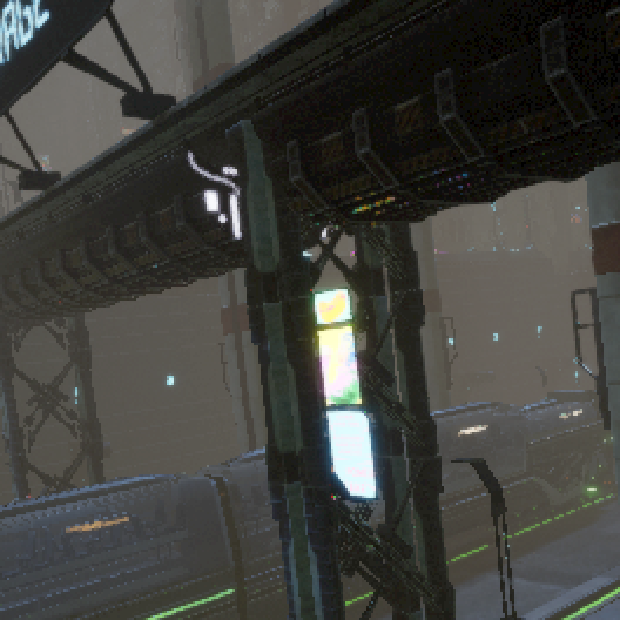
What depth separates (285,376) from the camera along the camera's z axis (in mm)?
12501

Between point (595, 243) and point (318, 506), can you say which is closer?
point (318, 506)

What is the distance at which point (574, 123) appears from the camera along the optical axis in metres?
8.33

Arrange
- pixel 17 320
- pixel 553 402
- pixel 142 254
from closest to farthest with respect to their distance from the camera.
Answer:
pixel 142 254 < pixel 17 320 < pixel 553 402

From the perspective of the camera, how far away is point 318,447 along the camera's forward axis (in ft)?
38.2

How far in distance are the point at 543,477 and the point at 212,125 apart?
24.6 m

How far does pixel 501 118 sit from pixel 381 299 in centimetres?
575

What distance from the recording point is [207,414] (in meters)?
42.2

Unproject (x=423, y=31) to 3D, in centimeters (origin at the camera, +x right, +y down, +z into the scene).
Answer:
(124, -308, 900)

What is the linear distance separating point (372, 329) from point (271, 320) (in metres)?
2.53

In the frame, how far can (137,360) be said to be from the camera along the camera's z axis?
130ft

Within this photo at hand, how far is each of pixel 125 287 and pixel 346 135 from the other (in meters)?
8.11

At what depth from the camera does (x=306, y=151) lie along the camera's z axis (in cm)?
1093

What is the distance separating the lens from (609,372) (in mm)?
18195

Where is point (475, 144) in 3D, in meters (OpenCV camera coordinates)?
(1.86, -1.85, 9.09)

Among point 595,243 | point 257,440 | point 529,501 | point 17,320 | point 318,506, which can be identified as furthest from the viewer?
point 529,501

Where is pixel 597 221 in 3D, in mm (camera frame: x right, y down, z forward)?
(6563, -1922, 18316)

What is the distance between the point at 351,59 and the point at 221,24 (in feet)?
69.3

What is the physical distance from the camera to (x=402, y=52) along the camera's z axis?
30.4 feet

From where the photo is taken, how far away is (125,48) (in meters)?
11.7

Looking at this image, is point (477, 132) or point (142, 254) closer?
point (477, 132)

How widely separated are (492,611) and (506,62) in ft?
67.6

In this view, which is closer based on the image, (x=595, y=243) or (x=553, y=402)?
(x=595, y=243)
